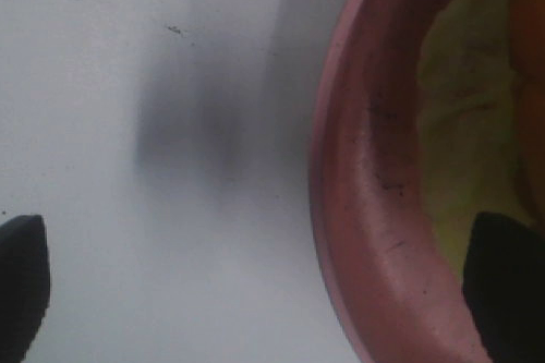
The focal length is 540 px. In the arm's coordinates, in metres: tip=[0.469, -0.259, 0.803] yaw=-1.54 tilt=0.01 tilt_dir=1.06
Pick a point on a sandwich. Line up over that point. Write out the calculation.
Sandwich: at (519, 81)
Where the gripper would land: (256, 159)
Offset right in the picture ≈ 0.058 m
Offset up in the picture ≈ 0.036 m
Picture right, in the arm's axes = (cos(yaw), sin(yaw)) = (cos(-1.54), sin(-1.54)) = (0.031, -1.000)
Picture up, in the arm's axes = (-sin(yaw), cos(yaw)) = (1.000, 0.031)
Move = offset right × picture right + offset up × picture up = 0.058 × (0.031, -1.000) + 0.036 × (1.000, 0.031) = (0.038, -0.057) m
Target = tip + move = (0.469, -0.259) + (0.038, -0.057) = (0.507, -0.316) m
Distance to move = √(0.038² + (-0.057)²) = 0.069 m
Lined up before moving (within 0.02 m)? 0.069 ≥ 0.02, so no
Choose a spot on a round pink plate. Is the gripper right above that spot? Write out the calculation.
Round pink plate: at (355, 168)
Where the gripper would land: (256, 159)
Offset right in the picture ≈ 0.028 m
Offset up in the picture ≈ 0.002 m
Picture right, in the arm's axes = (cos(yaw), sin(yaw)) = (cos(-1.54), sin(-1.54)) = (0.031, -1.000)
Picture up, in the arm's axes = (-sin(yaw), cos(yaw)) = (1.000, 0.031)
Move = offset right × picture right + offset up × picture up = 0.028 × (0.031, -1.000) + 0.002 × (1.000, 0.031) = (0.003, -0.028) m
Target = tip + move = (0.469, -0.259) + (0.003, -0.028) = (0.472, -0.287) m
Distance to move = √(0.003² + (-0.028)²) = 0.028 m
Lined up (within 0.02 m)? 0.028 ≥ 0.02, so no
